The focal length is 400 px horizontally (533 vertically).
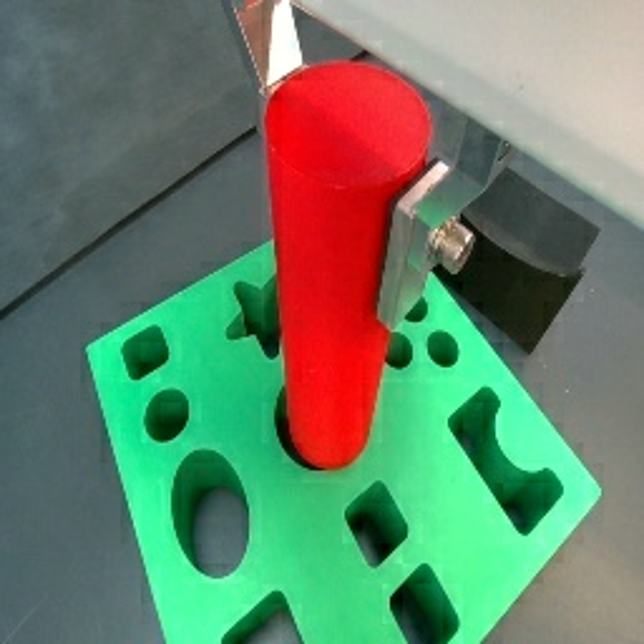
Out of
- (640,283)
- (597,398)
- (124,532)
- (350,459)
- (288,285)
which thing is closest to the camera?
(288,285)

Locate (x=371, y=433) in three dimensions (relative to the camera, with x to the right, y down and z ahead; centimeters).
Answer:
(3.4, 4.8, 23.3)

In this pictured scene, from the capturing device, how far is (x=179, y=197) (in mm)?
392

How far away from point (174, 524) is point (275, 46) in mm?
182

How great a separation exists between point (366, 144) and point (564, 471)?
0.201 m

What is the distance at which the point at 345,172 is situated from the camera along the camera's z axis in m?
0.108

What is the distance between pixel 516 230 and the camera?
1.211ft

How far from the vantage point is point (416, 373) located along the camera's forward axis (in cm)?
25.3

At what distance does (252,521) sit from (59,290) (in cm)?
24.8

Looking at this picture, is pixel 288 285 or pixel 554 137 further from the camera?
pixel 288 285

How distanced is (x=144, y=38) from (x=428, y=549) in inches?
15.71

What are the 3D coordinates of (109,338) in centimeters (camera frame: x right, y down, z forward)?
(-13.5, 0.7, 25.8)

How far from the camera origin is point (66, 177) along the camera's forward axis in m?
0.340

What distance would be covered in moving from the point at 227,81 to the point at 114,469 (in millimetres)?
308

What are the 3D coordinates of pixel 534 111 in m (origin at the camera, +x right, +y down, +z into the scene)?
(0.035, -0.026, 0.063)

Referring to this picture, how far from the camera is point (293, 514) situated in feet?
0.696

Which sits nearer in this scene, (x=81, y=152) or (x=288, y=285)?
(x=288, y=285)

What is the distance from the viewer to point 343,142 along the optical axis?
0.115 metres

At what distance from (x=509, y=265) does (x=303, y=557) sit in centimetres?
21.9

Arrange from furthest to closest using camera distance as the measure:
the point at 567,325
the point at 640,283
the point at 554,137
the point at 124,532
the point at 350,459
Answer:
the point at 640,283, the point at 567,325, the point at 124,532, the point at 350,459, the point at 554,137

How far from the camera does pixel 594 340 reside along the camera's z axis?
0.329 meters

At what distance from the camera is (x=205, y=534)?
25.1 cm
